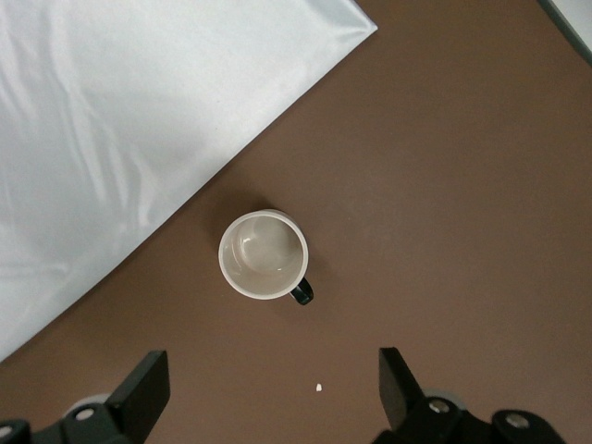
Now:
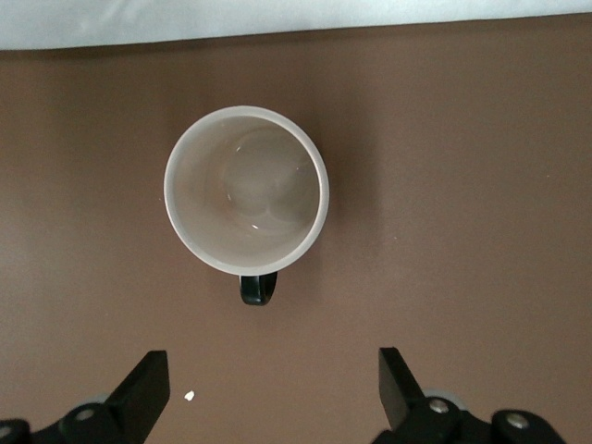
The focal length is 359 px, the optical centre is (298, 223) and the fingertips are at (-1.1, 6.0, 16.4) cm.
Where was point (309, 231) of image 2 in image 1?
[303, 251]
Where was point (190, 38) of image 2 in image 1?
[179, 208]
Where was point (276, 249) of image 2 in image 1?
[295, 269]
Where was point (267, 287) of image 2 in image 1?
[307, 288]
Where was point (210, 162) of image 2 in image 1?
[235, 255]
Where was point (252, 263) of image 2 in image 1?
[289, 282]
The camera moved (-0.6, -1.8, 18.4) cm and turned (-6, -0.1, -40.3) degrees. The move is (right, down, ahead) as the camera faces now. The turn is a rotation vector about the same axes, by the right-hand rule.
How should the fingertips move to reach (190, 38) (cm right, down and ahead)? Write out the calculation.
Same point in image 1: (179, 208)
Lens distortion: small
Corrected for the turn = (179, 208) rotated by (6, 0.1, 40.3) degrees = (229, 98)
Parallax in y = 98 - 38 = 60 px
Pixels from centre = 98 - 223 = -125 px
Depth = (focal length · move down - pixels from centre · move ahead) / parallax = (359 · (-1.8) - (-125) · 18.4) / 60 = (-646.2 - (-2300)) / 60 = 1653.8 / 60 = 27.6 cm
Right of the camera ≈ -8.4 cm
Down from the camera ≈ -14.4 cm
Offset = (right, down, depth) - fingertips = (-8.4, -14.4, 27.6) - (-1.1, 6.0, 16.4) = (-7.3, -20.4, 11.2) cm
If I closed now, would that point be between the fingertips? no
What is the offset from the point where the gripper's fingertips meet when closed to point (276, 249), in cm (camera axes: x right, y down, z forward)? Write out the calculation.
Same point in image 1: (295, 269)
Lens distortion: small
Corrected for the turn = (295, 269) rotated by (6, 0.1, 40.3) degrees = (279, 222)
Parallax in y = 222 - 249 = -27 px
Pixels from centre = 222 - 223 = -1 px
Depth = (focal length · move down - pixels from centre · move ahead) / parallax = (359 · (-1.8) - (-1) · 18.4) / (-27) = (-646.2 - (-18.4)) / (-27) = -627.8 / (-27) = 23.3 cm
Right of the camera = (x - centre x) · depth / focal length = (276 - 298) · 23.3 / 359 = -1.4 cm
Down from the camera = (y - centre y) · depth / focal length = (249 - 223) · 23.3 / 359 = 1.7 cm
Offset = (right, down, depth) - fingertips = (-1.4, 1.7, 23.3) - (-1.1, 6.0, 16.4) = (-0.3, -4.3, 6.9) cm
If I closed now, would that point be between the fingertips? no
